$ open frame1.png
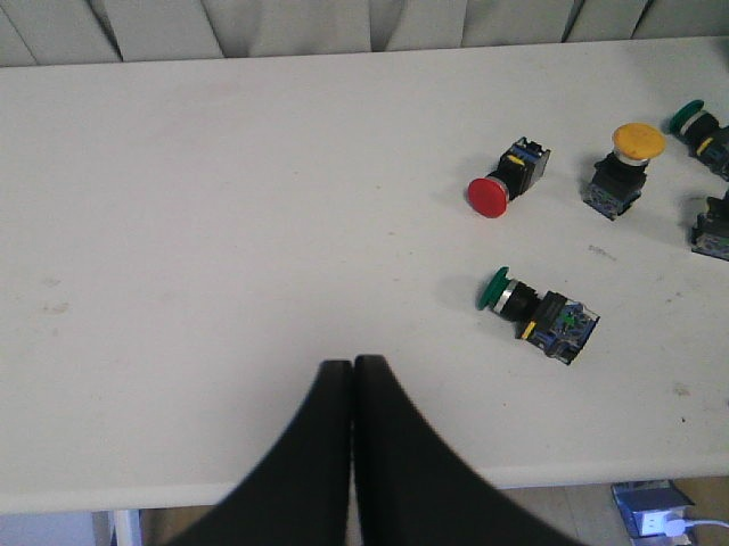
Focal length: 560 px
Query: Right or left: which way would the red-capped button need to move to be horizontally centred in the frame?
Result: left
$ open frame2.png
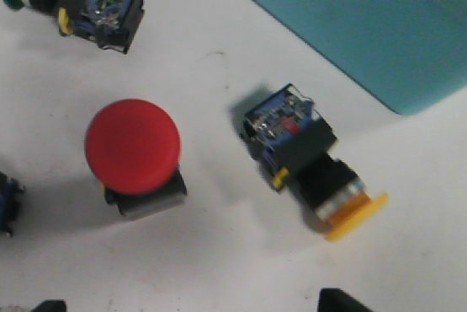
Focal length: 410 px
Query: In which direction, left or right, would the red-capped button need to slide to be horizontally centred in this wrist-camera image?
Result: right
